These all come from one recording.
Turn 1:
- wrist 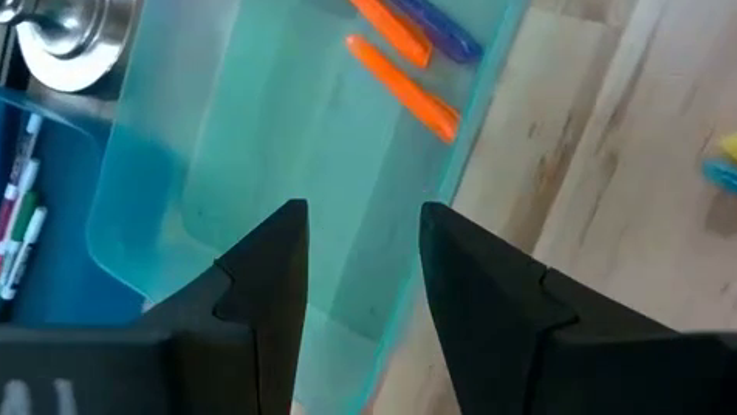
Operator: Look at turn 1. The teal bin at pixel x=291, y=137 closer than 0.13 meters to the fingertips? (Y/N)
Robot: N
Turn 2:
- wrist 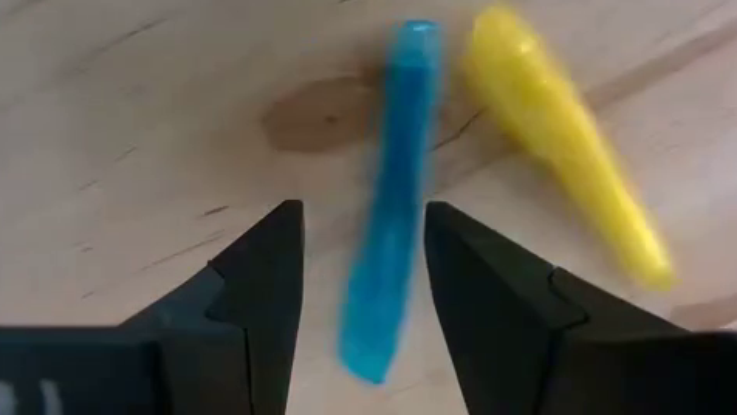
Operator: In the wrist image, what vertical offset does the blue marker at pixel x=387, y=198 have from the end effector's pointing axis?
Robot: Roughly 0.003 meters up.
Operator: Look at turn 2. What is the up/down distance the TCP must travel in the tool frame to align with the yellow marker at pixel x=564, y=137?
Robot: Nudge it 0.017 meters up.
